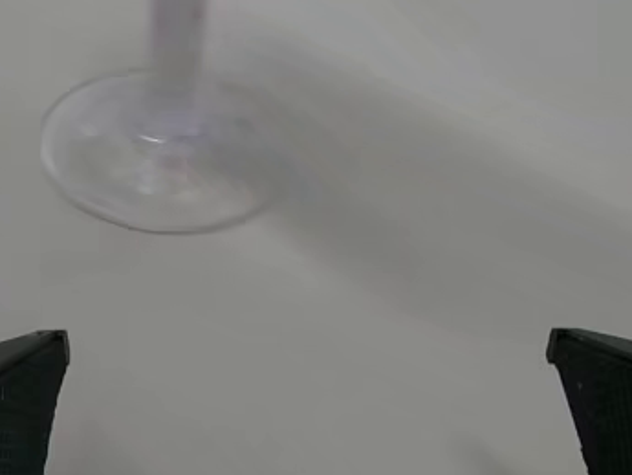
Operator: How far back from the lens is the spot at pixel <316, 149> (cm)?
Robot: I'd say 20.9 cm.
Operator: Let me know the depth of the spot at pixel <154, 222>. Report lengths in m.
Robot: Depth: 0.178 m.
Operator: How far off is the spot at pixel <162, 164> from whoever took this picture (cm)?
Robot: That's 19.3 cm.
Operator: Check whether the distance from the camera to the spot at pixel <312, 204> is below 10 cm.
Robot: No
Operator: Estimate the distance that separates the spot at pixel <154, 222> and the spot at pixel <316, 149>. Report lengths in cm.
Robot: About 5.5 cm apart.
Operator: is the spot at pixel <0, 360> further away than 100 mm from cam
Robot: No
